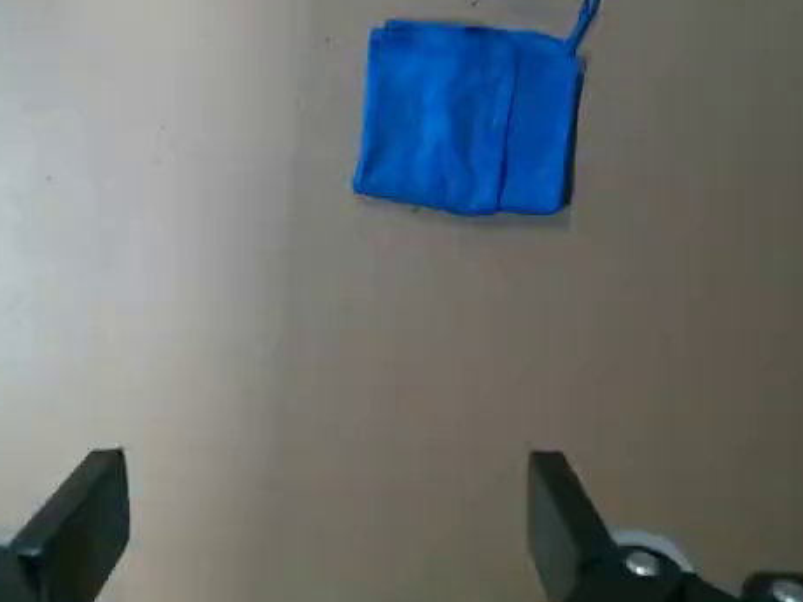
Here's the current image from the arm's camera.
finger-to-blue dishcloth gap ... 43.4 cm
